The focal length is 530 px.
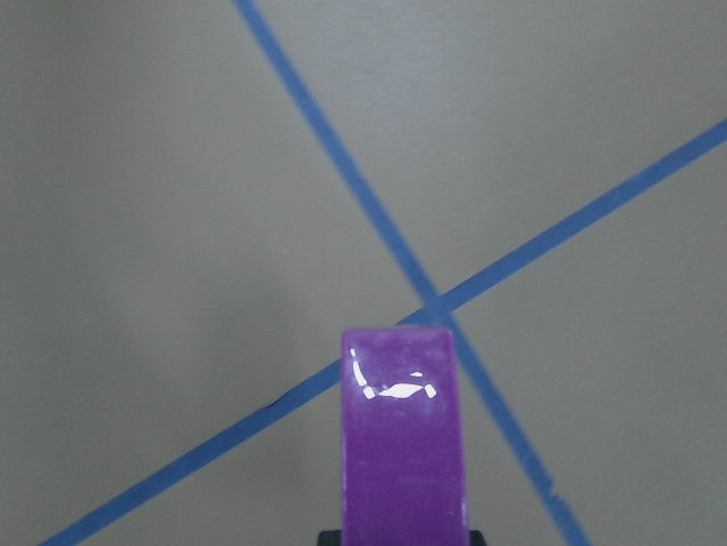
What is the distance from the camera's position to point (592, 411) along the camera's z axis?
0.239 metres

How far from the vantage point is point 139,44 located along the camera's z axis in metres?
0.284

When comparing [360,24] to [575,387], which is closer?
[575,387]

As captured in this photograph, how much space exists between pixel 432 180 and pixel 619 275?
100mm

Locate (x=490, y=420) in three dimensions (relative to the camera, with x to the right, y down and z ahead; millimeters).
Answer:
(57, 65, 239)

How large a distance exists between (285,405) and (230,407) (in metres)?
0.027

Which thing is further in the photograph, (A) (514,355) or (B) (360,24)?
(B) (360,24)

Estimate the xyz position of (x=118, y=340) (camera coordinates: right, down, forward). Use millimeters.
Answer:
(-120, 31, 258)

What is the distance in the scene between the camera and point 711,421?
9.33 inches

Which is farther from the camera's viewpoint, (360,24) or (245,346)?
(360,24)

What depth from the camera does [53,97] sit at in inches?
11.07

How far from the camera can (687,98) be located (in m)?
0.261

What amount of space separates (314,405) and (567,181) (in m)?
0.163

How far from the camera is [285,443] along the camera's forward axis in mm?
246

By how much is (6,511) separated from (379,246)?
0.217 m

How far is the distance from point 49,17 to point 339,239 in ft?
0.676

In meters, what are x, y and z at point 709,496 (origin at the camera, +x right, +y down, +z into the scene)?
(0.152, 0.097, 0.232)

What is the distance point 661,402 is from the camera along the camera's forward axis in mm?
239

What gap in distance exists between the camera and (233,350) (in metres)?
0.254

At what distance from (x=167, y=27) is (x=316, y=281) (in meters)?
0.162

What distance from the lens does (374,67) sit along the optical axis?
274 mm
